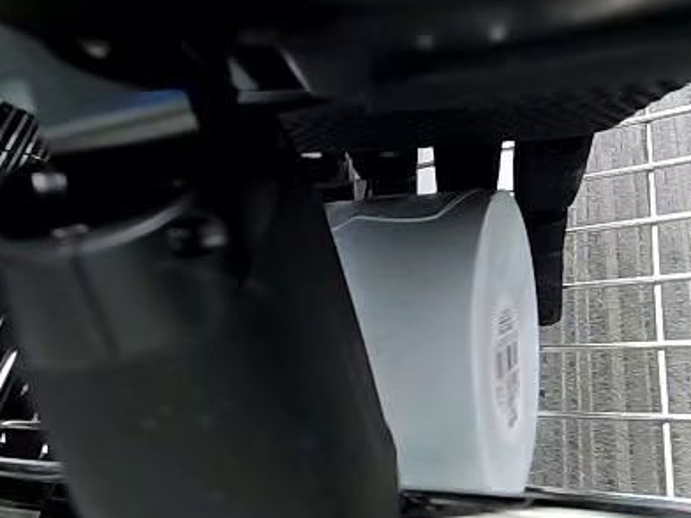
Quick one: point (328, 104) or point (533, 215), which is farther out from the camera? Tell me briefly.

In this photo, of point (533, 215) and point (328, 104), the more distant one is point (533, 215).

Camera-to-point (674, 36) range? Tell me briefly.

From where the picture was taken, point (674, 36) is about 4.6 centimeters away.

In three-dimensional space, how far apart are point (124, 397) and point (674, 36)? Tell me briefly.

As the crow flies, point (124, 397) to point (674, 36) is 5.8 centimeters.

